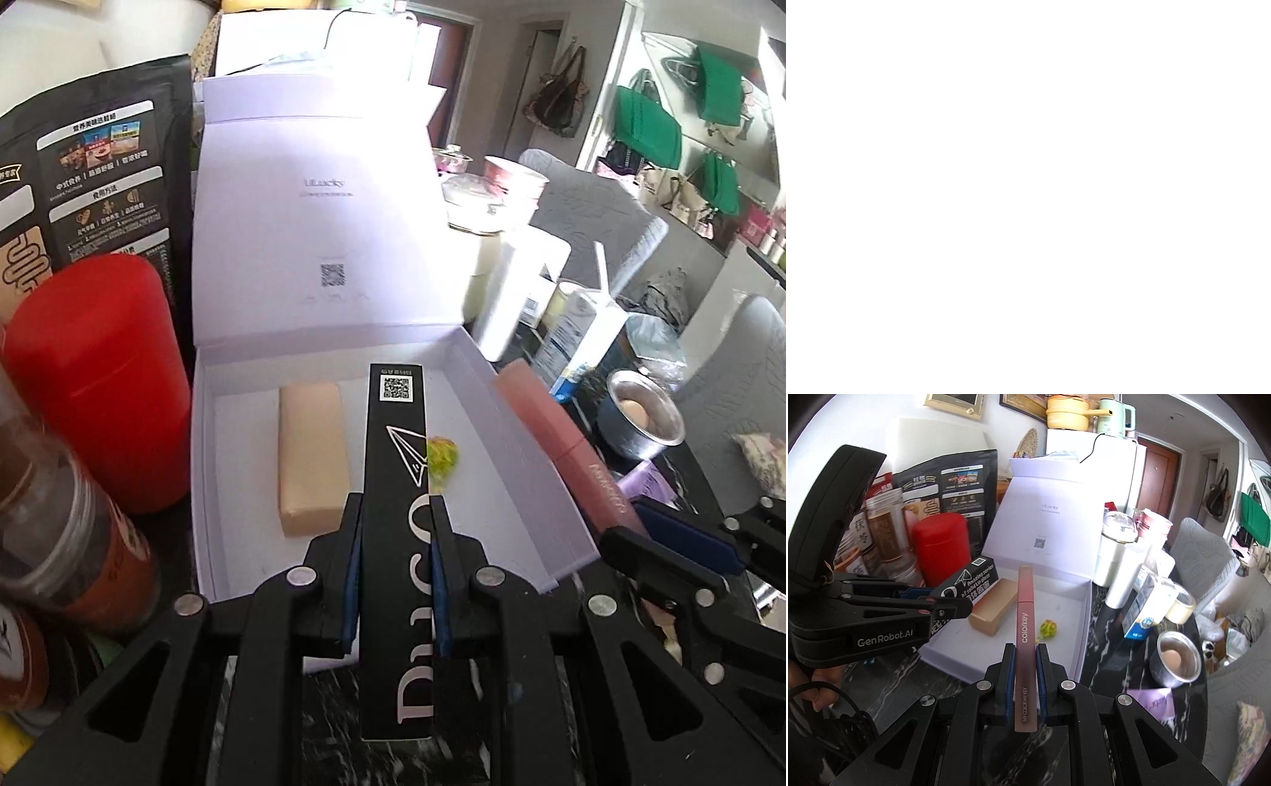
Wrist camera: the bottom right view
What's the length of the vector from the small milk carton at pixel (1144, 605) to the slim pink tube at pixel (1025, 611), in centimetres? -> 21.3 centimetres
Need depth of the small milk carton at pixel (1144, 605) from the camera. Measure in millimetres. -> 245 millimetres
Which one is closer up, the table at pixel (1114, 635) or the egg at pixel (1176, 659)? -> The egg
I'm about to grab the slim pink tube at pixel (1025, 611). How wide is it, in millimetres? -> 12 millimetres
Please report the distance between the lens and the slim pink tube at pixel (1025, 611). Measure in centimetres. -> 13.6 centimetres
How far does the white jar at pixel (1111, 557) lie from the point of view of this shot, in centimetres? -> 33.6 centimetres
